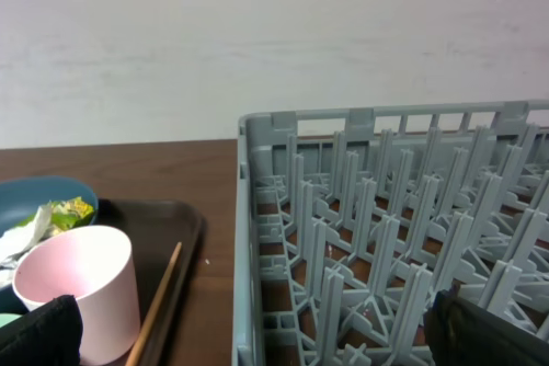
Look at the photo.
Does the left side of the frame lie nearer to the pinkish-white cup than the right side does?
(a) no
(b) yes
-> b
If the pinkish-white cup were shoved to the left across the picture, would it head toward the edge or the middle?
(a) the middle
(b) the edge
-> b
